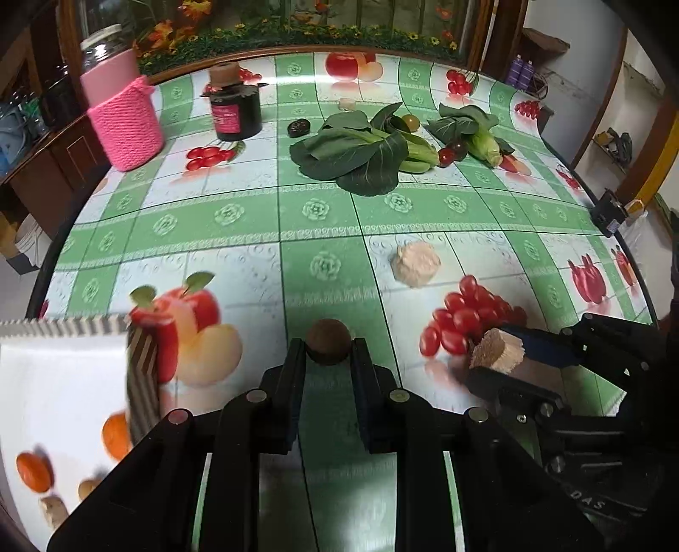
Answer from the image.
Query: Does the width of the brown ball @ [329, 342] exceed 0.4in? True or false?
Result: true
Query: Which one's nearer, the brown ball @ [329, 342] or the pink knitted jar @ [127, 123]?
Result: brown ball
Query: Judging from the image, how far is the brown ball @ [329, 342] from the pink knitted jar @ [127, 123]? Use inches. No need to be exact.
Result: 12
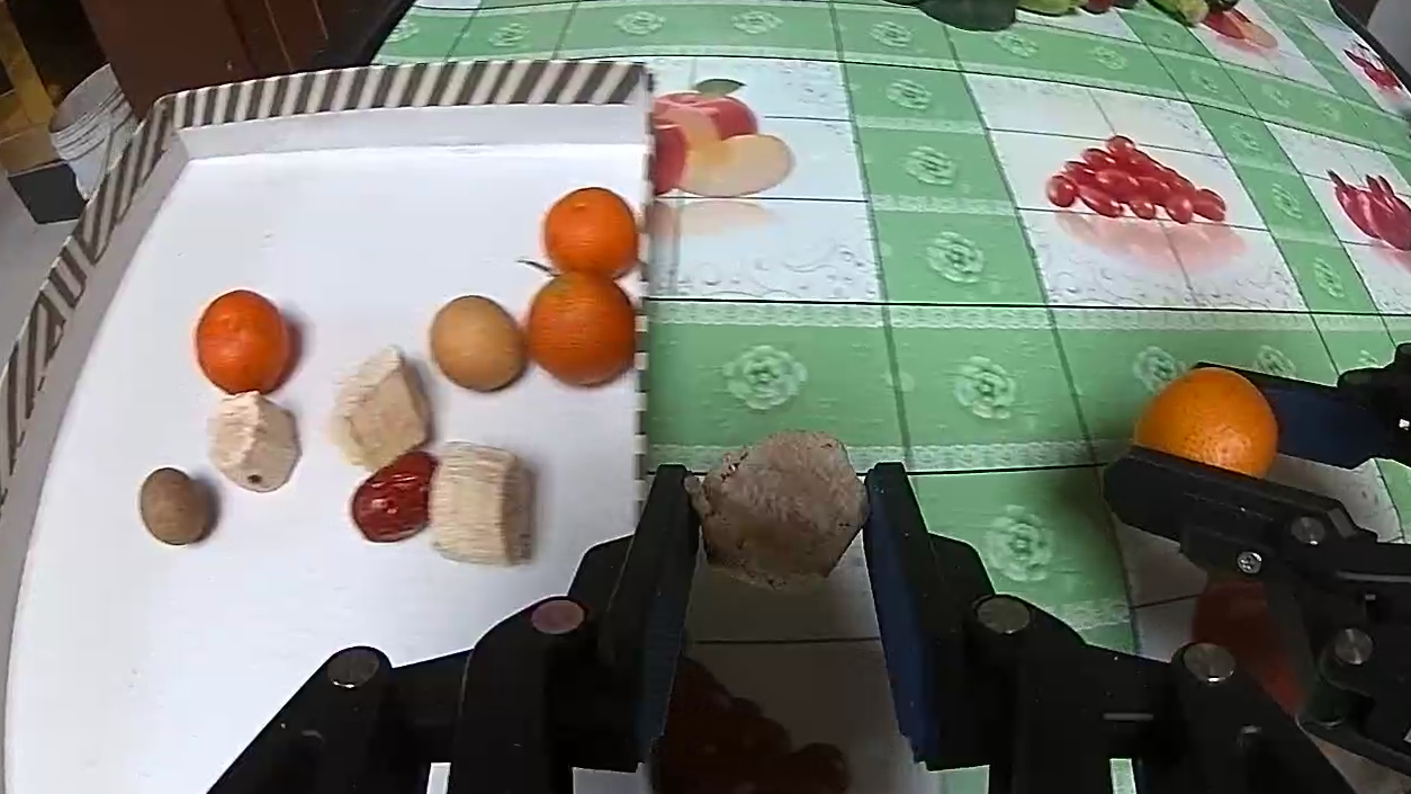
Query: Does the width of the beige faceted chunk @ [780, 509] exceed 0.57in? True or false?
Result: true
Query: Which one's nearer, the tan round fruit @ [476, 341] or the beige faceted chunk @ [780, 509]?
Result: beige faceted chunk
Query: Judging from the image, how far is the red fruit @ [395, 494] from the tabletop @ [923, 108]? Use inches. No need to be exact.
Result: 10
